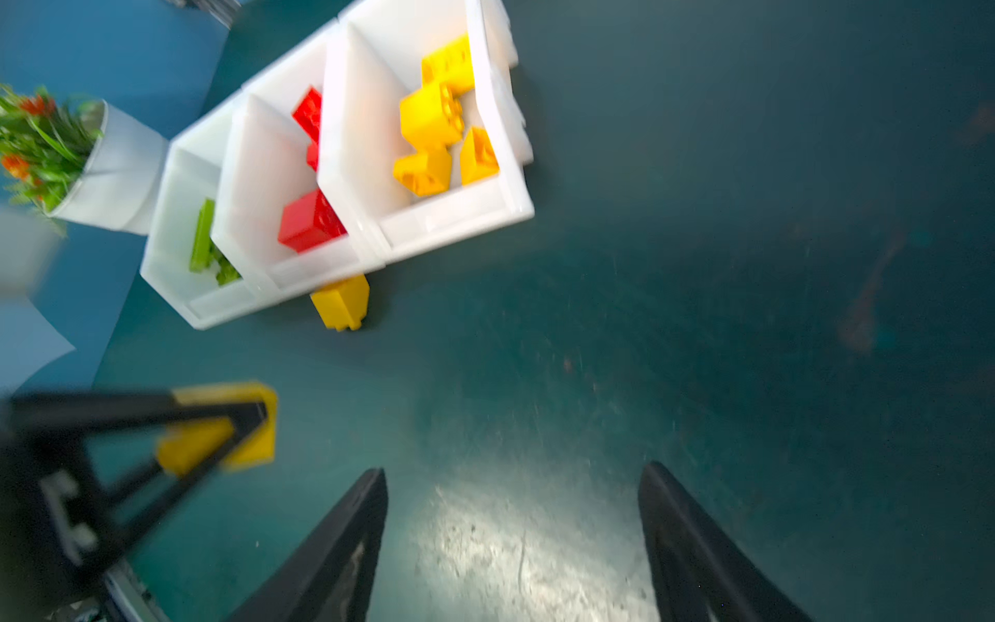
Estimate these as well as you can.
In a straight line, is the yellow lego at (340, 301) within 40 cm of where the gripper's fingertips are? (yes/no)
yes

How should the yellow brick at (430, 109) be displaced, using the camera's left/right, up/down and forward/back directions, so that it sits where the red plastic brick at (309, 225) is? Use cm.
left by 8.9; down by 8.6; back by 0.9

